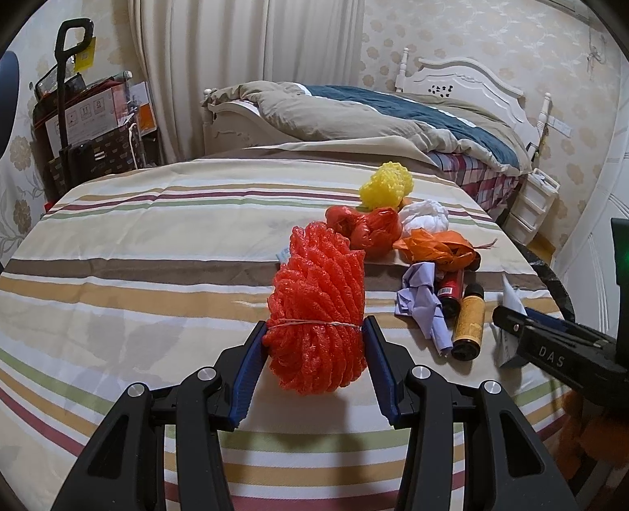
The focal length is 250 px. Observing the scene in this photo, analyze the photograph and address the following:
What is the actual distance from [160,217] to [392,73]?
9.478 ft

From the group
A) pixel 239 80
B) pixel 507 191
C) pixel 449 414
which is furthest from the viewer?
pixel 239 80

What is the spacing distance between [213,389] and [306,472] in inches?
3.30

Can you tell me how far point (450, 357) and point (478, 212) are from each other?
0.283 meters

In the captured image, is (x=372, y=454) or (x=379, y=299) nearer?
(x=372, y=454)

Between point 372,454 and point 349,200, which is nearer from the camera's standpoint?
point 372,454

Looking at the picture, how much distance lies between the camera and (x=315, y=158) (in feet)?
1.305

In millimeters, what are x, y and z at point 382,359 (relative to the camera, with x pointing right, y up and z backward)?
(25, -38, -84)

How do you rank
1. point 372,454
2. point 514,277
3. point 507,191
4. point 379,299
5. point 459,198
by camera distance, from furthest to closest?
1. point 507,191
2. point 459,198
3. point 514,277
4. point 379,299
5. point 372,454

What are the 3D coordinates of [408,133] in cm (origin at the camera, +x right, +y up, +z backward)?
(22.0, 28.9, -51.1)

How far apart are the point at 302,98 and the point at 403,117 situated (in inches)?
12.65

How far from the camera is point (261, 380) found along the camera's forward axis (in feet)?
0.451

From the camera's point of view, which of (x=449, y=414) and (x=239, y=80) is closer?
(x=449, y=414)

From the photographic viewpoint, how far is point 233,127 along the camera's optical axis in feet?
3.560

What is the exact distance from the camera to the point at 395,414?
0.060 metres

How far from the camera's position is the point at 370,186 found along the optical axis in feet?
0.887

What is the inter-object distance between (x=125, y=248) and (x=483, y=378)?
0.350 meters

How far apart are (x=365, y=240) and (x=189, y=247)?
164 millimetres

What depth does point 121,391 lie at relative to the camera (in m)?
0.110

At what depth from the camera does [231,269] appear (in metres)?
0.203

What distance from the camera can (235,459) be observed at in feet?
0.321

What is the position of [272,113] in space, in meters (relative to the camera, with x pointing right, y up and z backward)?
(-0.126, 0.432, -0.669)

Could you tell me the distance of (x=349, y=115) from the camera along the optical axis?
21.34 inches
